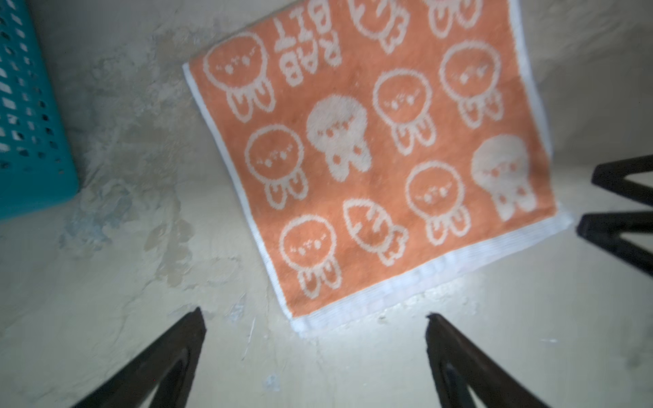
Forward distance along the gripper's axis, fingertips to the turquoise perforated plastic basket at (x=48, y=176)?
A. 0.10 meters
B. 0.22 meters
A
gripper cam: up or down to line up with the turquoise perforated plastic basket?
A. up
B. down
A
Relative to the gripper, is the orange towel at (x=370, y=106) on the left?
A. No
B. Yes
A
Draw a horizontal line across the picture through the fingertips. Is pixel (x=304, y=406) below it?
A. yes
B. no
A
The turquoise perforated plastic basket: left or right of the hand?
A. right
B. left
B
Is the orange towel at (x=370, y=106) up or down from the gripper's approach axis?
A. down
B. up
B
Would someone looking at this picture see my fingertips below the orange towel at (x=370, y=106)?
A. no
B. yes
B
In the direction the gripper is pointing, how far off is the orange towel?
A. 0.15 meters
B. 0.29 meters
A
